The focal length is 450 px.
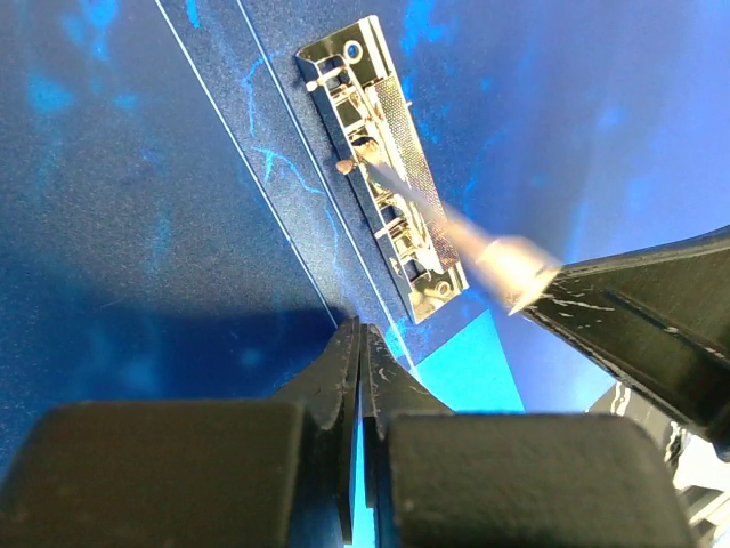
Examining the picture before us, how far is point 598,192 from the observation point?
216 mm

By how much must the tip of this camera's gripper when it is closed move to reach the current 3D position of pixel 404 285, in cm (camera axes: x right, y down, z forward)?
(1.5, -1.6, 1.0)

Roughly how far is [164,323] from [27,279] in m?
0.032

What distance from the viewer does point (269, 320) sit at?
0.136m

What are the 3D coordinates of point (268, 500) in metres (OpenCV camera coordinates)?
(-0.007, 0.015, 0.030)

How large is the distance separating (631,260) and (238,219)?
0.129m

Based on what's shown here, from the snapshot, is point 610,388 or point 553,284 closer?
point 553,284

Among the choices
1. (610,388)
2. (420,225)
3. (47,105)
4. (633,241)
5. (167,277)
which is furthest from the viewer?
(610,388)

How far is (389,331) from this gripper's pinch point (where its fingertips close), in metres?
0.017

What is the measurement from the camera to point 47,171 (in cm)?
9.8

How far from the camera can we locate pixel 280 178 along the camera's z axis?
128 millimetres

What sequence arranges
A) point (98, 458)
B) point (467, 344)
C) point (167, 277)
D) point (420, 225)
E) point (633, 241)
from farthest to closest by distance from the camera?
point (633, 241) > point (467, 344) > point (420, 225) > point (167, 277) > point (98, 458)

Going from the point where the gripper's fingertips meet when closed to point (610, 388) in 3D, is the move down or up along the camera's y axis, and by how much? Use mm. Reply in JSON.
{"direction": "down", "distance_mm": 49}

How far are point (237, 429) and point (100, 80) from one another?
0.333 ft

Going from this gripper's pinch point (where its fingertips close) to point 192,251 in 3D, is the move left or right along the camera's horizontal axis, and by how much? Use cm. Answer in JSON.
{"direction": "left", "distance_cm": 4.5}

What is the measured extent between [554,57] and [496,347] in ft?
0.406

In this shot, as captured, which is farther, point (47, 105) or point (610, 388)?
point (610, 388)

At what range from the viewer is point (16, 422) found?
0.345ft

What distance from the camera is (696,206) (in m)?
0.279

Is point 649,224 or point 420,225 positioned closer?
point 420,225

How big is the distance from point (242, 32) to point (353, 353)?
8.7 cm

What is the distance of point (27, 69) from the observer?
0.093 m

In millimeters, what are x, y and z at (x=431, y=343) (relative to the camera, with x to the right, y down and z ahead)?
(26, 26, 176)

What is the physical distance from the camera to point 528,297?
167 millimetres

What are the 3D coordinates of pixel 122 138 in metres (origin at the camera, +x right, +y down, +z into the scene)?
(-0.058, -0.033, 0.105)

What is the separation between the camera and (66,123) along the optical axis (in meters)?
0.098
